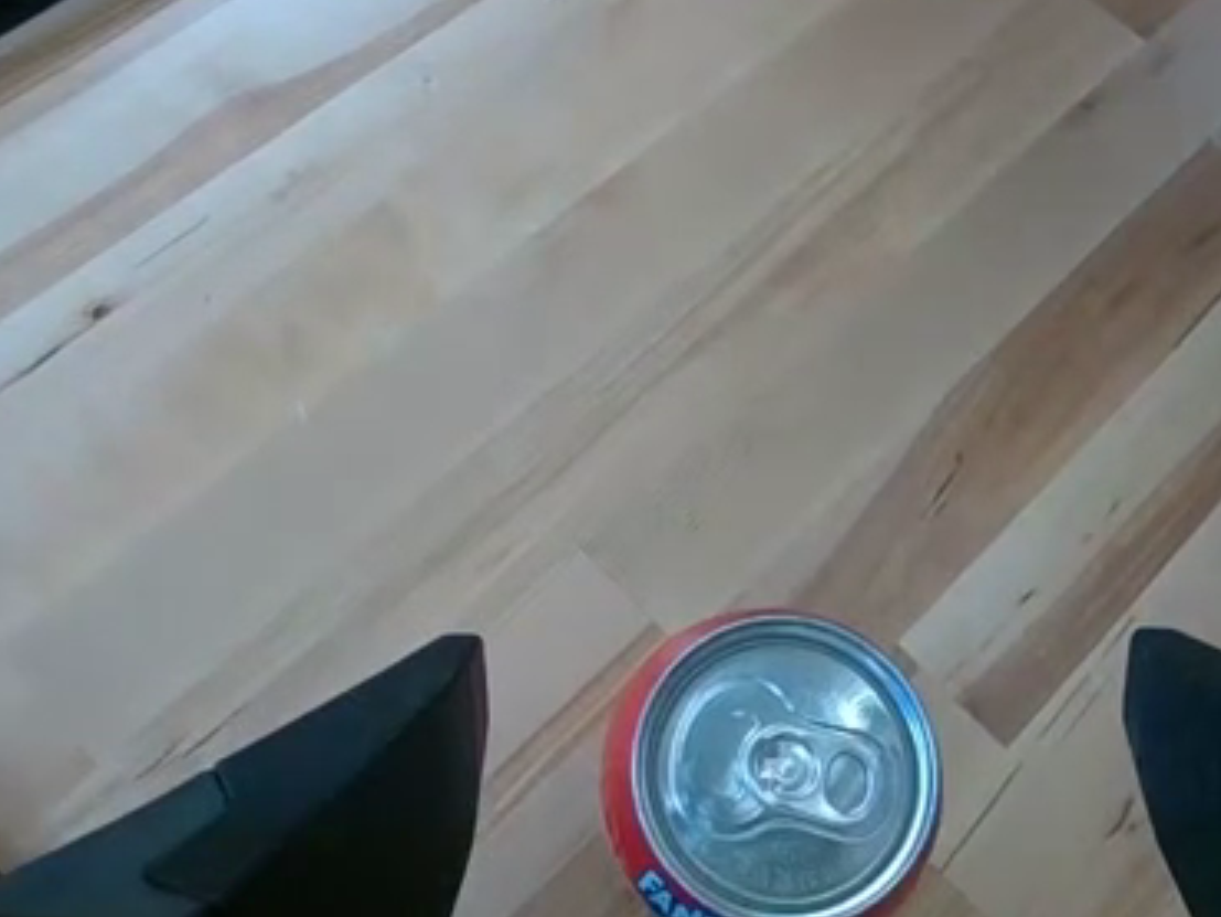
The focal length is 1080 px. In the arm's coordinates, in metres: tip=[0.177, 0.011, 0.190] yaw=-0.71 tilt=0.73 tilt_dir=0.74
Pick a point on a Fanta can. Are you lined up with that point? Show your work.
Fanta can: pixel (772, 779)
Going straight down, the gripper lands at: (721, 789)
Offset right in the picture ~ 0.009 m
Offset up in the picture ~ 0.001 m
Picture right, in the arm's axes = (cos(yaw), sin(yaw)) = (cos(-0.71), sin(-0.71)) = (0.758, -0.652)
Picture up, in the arm's axes = (-sin(yaw), cos(yaw)) = (0.652, 0.758)
Move = offset right * picture right + offset up * picture up = 0.009 * (0.758, -0.652) + 0.001 * (0.652, 0.758) = (0.007, -0.005) m
Goal = tip + move = (0.177, 0.011) + (0.007, -0.005) = (0.184, 0.006) m
Distance to move = sqrt(0.007**2 + (-0.005)**2) = 0.009 m
Lined up (within 0.02 m)? 0.009 < 0.02, so yes
